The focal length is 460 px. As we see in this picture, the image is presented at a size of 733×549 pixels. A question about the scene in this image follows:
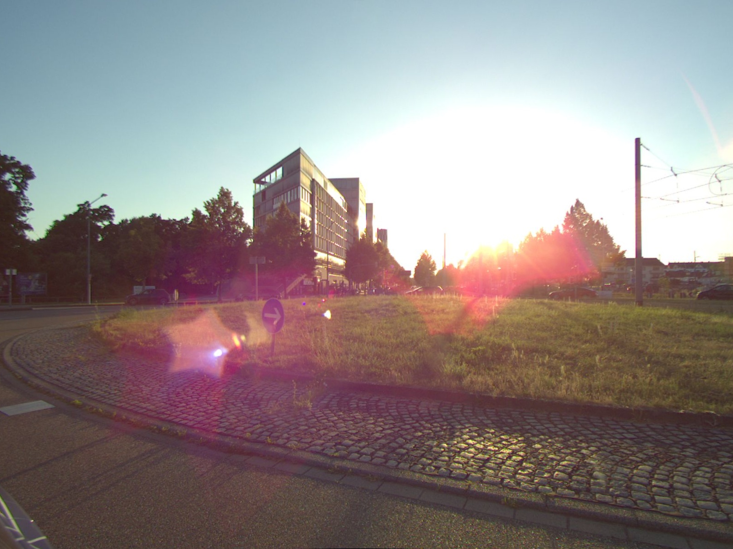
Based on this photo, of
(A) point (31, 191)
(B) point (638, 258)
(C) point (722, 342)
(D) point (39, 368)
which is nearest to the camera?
(D) point (39, 368)

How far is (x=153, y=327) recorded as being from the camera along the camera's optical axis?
1303cm

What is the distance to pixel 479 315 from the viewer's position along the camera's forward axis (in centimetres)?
1437

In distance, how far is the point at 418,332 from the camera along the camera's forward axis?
31.2ft

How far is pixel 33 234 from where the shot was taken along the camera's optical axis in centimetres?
6493

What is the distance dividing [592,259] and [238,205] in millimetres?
53197

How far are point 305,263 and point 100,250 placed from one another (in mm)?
39731

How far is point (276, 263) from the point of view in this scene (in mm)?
56789

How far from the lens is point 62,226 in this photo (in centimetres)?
6792

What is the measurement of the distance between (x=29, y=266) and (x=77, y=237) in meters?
16.3

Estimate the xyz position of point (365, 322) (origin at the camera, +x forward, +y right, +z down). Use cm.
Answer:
(1327, -2, 136)

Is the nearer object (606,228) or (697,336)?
(697,336)

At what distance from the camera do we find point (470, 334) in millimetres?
9348

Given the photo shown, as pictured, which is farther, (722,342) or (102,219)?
(102,219)

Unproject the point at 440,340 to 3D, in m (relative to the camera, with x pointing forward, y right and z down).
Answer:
(8.43, 1.37, 1.19)

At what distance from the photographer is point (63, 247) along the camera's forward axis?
214 ft

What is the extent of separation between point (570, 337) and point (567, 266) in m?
68.6

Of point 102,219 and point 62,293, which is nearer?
point 62,293

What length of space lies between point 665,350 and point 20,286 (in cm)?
6339

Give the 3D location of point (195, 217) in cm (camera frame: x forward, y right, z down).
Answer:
(5391, -2021, -662)

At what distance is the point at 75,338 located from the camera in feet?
39.7

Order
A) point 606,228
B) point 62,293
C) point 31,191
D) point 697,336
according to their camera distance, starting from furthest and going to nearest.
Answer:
point 606,228 > point 62,293 > point 31,191 > point 697,336

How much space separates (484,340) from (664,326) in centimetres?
535
